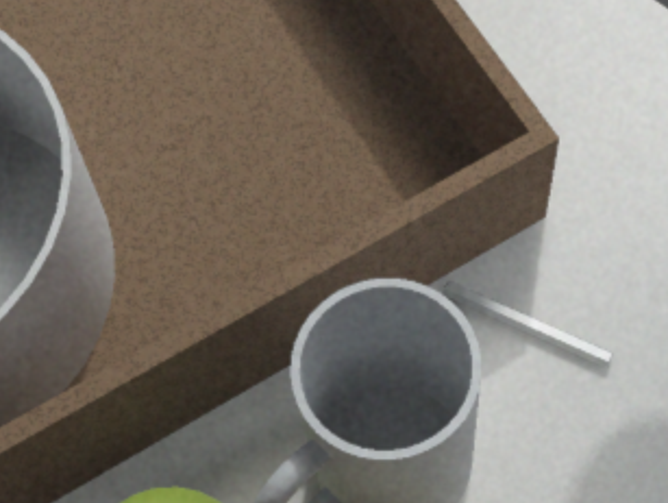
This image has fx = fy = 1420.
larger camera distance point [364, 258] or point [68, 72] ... point [68, 72]
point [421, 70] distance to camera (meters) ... 0.663
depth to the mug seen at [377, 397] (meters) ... 0.600
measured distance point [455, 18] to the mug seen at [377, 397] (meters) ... 0.162
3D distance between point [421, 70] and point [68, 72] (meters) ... 0.164
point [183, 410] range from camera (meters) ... 0.589
